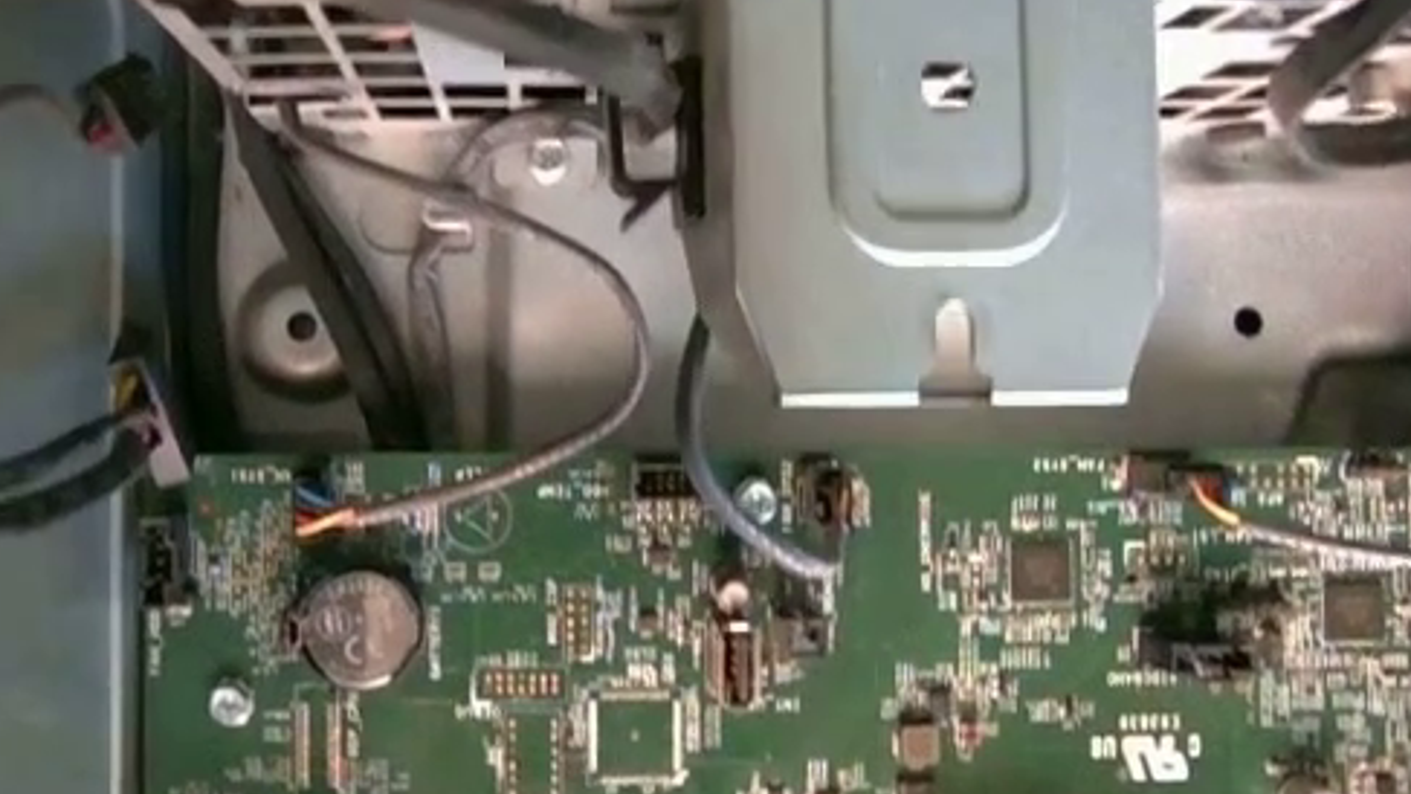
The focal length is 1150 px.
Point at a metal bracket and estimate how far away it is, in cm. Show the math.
Location: (934, 59)
Opposite edges: (708, 36), (1151, 36)
Apparent size = 1151 - 708 = 443 px
Physical size ≈ 5.0 cm
Distance = focal length · physical size / apparent size = 1150 · 5.0 / 443 = 13.0 cm
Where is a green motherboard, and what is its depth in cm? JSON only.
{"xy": [1093, 723], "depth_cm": 20.7}
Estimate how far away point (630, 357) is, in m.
0.223
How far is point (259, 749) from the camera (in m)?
0.206
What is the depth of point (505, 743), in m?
0.206
